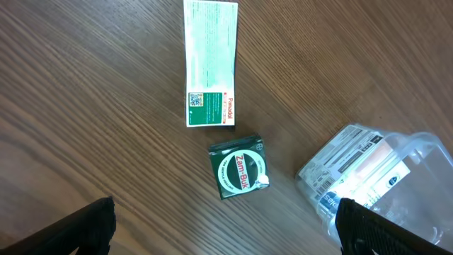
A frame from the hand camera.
Prompt: The green-and-white box near (209, 16) is the target. How far do I shift sideways and vertically to align (cm)? Answer in a sentence.
Response: You point straight at the green-and-white box near (209, 16) after moving 1.6 cm left and 7.1 cm up.

Prompt: Give the lateral move that would center the gripper on the small dark green Zam-Buk box near (238, 158). Report lengths in cm. Answer in a sentence.
Response: The lateral offset of the small dark green Zam-Buk box near (238, 158) from the gripper fingertips is 1.2 cm right.

Prompt: Determine the axial distance between the fingertips and the green-and-white box near (209, 16). Report lengths in cm. Answer in a sentence.
Response: Depth-wise, along the approach, the green-and-white box near (209, 16) lies in front of the fingers by 16.6 cm.

